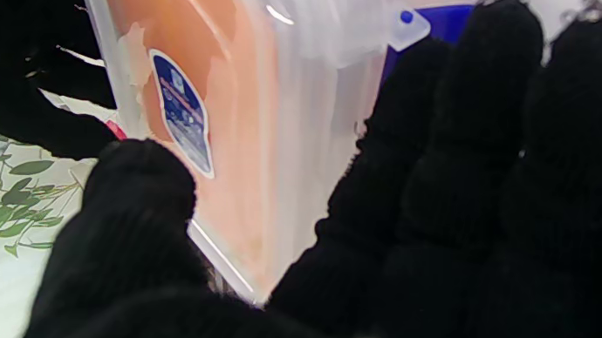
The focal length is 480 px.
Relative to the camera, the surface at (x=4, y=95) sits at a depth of 0.231 meters.
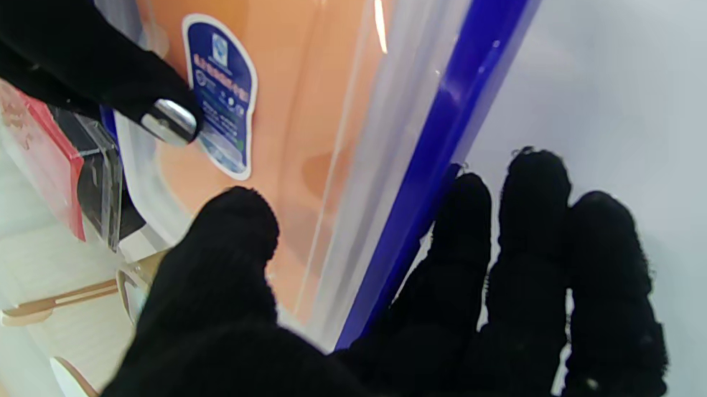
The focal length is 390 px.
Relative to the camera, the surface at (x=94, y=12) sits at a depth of 0.129 meters.
